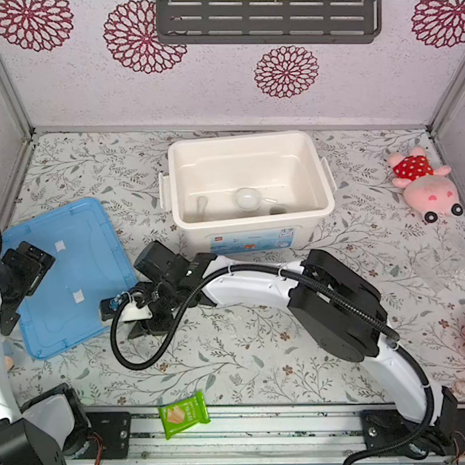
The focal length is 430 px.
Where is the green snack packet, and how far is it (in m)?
(190, 411), 0.768 m
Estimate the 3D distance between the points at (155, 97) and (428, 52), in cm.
72.3
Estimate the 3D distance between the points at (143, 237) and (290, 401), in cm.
46.2
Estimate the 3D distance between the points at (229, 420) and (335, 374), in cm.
21.7
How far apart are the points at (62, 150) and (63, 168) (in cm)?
6.3
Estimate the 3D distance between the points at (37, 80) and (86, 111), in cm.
15.5
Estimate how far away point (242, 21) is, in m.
0.96
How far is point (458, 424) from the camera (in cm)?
76.0
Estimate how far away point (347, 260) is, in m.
0.98
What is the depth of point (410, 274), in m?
0.96
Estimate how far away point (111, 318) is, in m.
0.74
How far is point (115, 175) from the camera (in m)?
1.14
